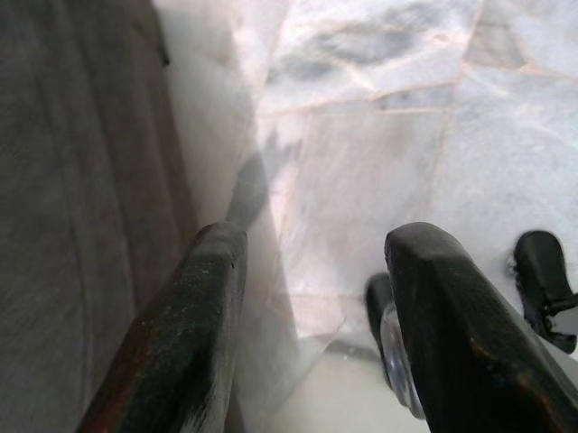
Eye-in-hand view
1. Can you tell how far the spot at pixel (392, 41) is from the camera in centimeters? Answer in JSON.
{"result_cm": 65.0}
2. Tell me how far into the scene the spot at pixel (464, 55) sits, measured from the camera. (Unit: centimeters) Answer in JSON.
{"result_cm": 62.9}
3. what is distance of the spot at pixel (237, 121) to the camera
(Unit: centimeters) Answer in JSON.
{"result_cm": 71.1}
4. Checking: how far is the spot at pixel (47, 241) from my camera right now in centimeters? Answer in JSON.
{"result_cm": 29.1}
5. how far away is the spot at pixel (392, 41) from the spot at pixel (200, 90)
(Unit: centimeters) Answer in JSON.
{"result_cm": 37.4}
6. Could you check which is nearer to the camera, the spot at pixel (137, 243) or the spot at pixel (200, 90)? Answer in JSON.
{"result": "spot at pixel (137, 243)"}
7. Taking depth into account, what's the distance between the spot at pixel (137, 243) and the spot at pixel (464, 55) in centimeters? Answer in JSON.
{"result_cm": 60.5}
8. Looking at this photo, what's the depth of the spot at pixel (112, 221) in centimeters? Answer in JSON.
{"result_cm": 33.1}
